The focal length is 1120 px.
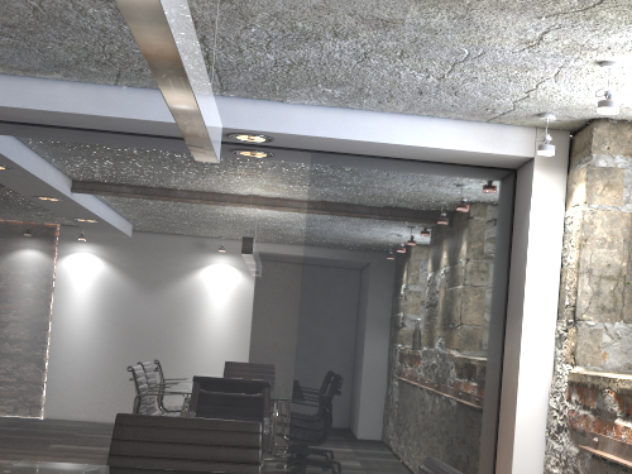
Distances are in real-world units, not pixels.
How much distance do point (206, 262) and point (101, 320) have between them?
0.55m

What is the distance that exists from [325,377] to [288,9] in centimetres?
219

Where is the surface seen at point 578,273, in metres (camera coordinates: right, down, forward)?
(1.11, 0.15, 4.67)

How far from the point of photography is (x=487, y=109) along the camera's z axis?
15.7 ft

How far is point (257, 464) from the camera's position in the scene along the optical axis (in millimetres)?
3638

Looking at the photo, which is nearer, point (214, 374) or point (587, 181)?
point (587, 181)

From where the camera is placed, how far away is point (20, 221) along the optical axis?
5.35 metres

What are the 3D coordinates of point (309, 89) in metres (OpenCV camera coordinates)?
(-0.02, -0.61, 4.70)

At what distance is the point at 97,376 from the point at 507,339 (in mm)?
1928

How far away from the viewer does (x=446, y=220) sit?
5381 mm

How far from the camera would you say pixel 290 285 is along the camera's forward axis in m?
5.36

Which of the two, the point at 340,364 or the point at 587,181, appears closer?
the point at 587,181

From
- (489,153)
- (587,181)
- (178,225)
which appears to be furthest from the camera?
(178,225)

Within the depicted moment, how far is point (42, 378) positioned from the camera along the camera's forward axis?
529cm

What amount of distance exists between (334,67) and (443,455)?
6.64 feet

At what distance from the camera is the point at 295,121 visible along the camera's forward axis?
5009 mm

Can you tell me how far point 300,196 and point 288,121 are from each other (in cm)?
50

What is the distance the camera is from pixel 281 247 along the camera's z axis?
5372 mm

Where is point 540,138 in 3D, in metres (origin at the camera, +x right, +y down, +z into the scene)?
(1.01, -0.45, 5.04)

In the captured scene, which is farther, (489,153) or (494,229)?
(494,229)

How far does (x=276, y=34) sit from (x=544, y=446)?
224 centimetres

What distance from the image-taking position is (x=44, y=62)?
469cm

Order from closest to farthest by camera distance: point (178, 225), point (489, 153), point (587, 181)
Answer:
point (587, 181) < point (489, 153) < point (178, 225)
